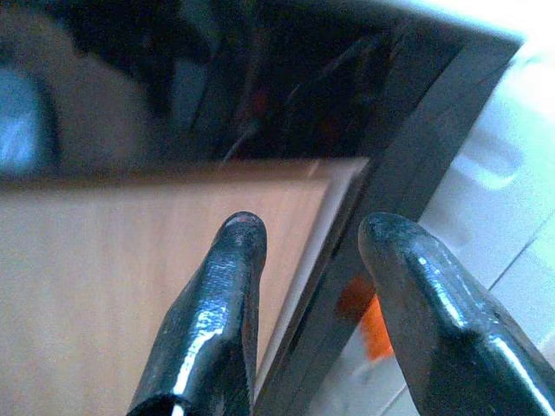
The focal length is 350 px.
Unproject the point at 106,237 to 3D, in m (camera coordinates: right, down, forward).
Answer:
(-0.113, 0.021, 0.227)

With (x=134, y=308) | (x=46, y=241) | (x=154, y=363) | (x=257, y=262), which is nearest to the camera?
(x=154, y=363)

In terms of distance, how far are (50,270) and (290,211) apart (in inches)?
6.85

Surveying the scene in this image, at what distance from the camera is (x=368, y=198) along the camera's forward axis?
0.922 feet

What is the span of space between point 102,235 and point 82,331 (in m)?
0.107

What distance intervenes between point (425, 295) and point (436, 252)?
0.037 feet

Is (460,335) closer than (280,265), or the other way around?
(460,335)

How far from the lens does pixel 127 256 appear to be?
24.5 centimetres

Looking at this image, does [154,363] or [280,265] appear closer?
[154,363]

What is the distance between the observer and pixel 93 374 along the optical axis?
0.322 m

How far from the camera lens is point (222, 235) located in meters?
0.083

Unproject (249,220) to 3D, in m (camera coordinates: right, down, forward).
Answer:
(-0.008, 0.004, 0.095)

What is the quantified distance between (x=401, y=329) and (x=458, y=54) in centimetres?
20.8

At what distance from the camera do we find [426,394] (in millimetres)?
68

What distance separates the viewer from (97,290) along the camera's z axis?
255mm

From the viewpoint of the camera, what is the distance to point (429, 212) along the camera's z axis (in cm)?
36.9

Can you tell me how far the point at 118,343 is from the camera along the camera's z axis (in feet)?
1.009

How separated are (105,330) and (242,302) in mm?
280

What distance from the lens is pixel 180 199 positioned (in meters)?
0.231

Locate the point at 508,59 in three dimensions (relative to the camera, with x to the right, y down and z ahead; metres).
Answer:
(0.162, -0.103, 0.242)

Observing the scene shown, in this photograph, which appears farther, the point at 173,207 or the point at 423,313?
the point at 173,207

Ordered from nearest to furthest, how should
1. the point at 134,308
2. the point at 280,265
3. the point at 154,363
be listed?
the point at 154,363 → the point at 134,308 → the point at 280,265

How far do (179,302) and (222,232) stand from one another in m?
0.026
